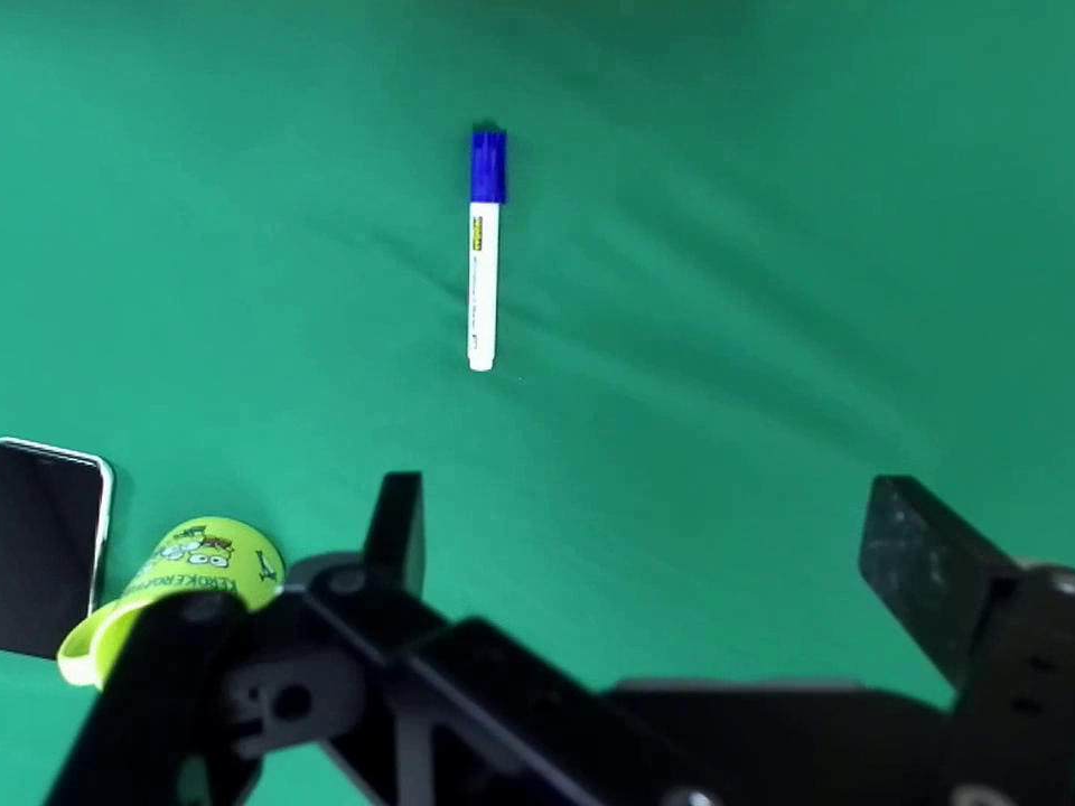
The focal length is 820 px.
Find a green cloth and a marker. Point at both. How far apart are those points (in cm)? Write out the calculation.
Green cloth: at (726, 136), depth ~ 45.4 cm
Marker: at (483, 256), depth ~ 45.8 cm
Gap across the image ~ 15.0 cm
Depth gap = 45.8 - 45.4 = 0.4 cm
Straight-line distance = sqrt(gap across the image**2 + depth gap**2) = sqrt(15.0**2 + 0.4**2) = 15.0 cm
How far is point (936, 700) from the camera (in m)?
0.594
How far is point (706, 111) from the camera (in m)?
0.449
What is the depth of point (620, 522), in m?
0.532
